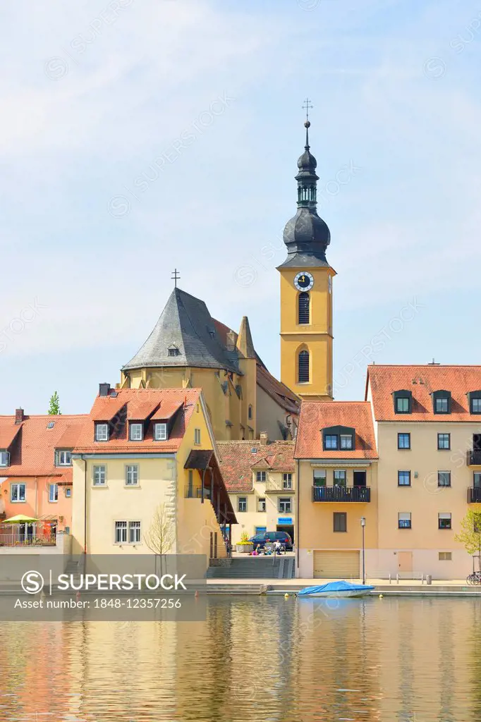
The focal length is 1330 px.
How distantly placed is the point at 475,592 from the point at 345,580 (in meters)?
9.54

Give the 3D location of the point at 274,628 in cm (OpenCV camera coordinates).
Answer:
(139, 1111, 5534)

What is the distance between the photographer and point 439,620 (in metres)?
58.9

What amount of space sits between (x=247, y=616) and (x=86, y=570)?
21561 mm

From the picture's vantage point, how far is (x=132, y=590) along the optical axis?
7562cm

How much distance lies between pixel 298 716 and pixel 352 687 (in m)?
4.97

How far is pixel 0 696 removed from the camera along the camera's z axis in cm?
3812

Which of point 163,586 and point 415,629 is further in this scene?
point 163,586

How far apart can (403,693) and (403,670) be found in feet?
15.1

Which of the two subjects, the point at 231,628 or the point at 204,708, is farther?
the point at 231,628

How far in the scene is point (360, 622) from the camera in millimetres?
58438

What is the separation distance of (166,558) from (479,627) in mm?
27280

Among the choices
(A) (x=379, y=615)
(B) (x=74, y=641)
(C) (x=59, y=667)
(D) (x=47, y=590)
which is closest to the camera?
(C) (x=59, y=667)

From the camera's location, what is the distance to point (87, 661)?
45.4 meters

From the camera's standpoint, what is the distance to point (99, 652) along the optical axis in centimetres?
4797

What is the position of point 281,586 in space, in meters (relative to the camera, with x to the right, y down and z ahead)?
(2.31, 12.60, 74.56)

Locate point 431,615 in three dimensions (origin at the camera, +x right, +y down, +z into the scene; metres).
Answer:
(8.79, 11.67, 61.19)

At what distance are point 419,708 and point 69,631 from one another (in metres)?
22.8

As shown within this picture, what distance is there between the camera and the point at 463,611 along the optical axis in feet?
207

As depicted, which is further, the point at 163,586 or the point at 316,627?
the point at 163,586

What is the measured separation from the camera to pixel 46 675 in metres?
42.3

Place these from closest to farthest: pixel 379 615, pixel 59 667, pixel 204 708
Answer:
pixel 204 708
pixel 59 667
pixel 379 615

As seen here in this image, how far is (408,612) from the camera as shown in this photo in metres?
62.7
